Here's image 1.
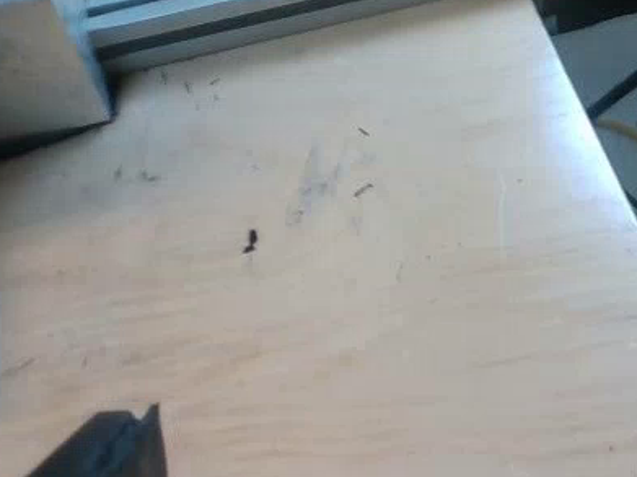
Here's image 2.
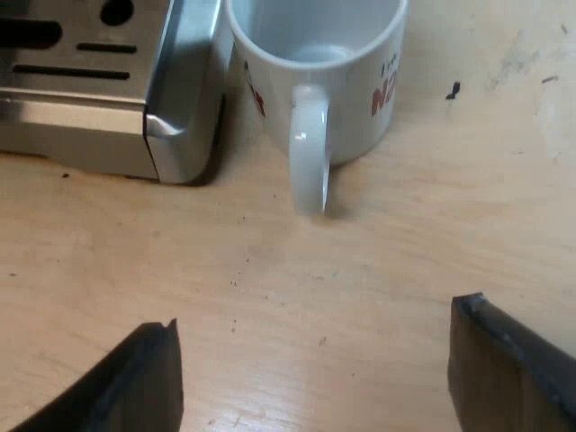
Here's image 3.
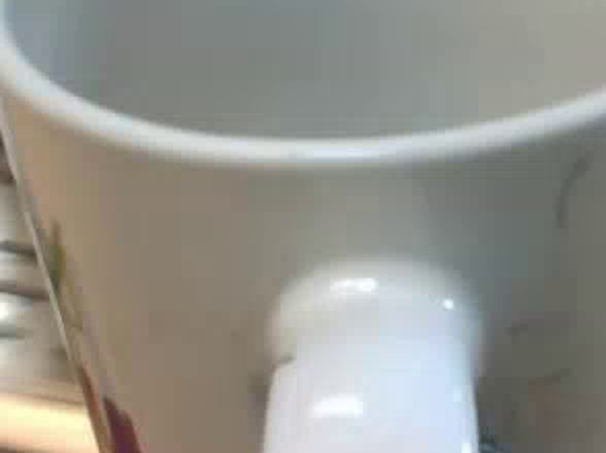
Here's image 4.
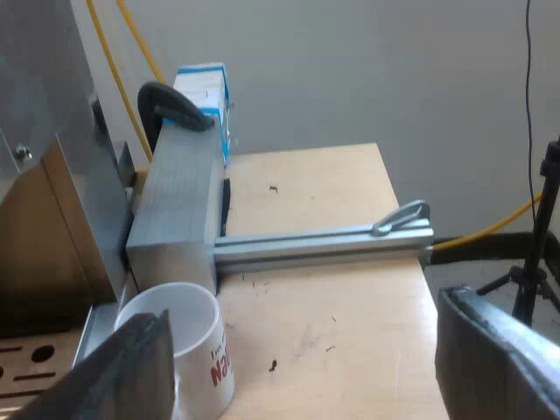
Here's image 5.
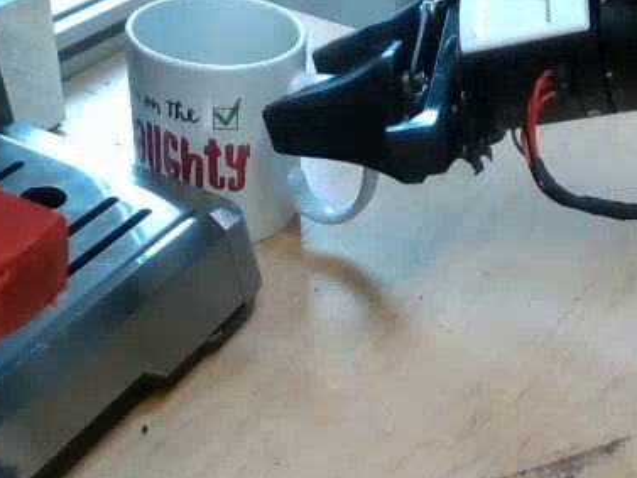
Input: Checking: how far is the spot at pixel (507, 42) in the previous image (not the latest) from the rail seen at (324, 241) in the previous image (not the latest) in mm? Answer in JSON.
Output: {"value_mm": 932}
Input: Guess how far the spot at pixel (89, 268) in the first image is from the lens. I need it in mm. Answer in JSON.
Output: {"value_mm": 449}
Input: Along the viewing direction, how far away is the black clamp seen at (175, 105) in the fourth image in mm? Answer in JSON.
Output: {"value_mm": 724}
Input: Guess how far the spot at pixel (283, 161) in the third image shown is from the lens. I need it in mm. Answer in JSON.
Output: {"value_mm": 102}
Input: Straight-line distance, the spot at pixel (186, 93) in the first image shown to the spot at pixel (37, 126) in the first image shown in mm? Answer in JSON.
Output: {"value_mm": 73}
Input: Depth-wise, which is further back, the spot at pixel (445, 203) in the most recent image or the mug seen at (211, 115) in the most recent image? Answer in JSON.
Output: {"value": "spot at pixel (445, 203) in the most recent image"}
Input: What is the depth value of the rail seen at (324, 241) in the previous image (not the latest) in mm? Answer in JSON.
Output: {"value_mm": 581}
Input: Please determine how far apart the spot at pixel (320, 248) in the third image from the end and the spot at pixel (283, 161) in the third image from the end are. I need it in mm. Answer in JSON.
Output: {"value_mm": 9}
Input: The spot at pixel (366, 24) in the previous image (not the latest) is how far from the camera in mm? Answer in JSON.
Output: {"value_mm": 1221}
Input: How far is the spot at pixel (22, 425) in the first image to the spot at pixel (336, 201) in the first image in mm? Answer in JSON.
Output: {"value_mm": 161}
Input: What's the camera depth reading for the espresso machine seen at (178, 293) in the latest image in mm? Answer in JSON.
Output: {"value_mm": 392}
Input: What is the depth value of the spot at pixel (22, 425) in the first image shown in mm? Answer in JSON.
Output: {"value_mm": 403}
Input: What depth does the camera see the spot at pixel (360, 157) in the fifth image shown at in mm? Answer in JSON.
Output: {"value_mm": 428}
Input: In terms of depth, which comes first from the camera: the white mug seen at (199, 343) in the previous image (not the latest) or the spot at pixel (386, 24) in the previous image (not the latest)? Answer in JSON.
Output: {"value": "white mug seen at (199, 343) in the previous image (not the latest)"}
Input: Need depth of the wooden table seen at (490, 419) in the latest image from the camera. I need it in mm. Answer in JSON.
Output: {"value_mm": 406}
